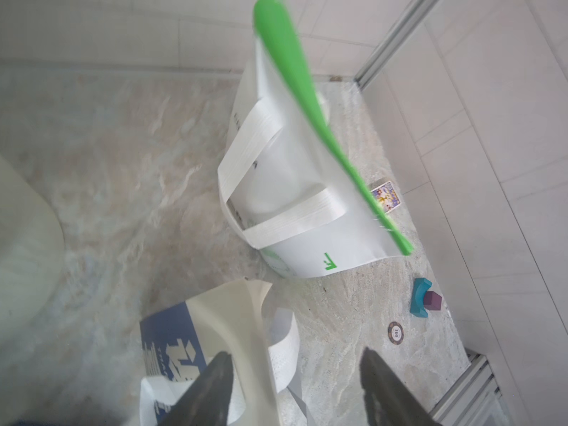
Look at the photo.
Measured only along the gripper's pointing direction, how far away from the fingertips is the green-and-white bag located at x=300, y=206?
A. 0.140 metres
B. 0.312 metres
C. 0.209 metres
A.
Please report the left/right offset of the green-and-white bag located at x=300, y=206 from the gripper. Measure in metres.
right: 0.001 metres
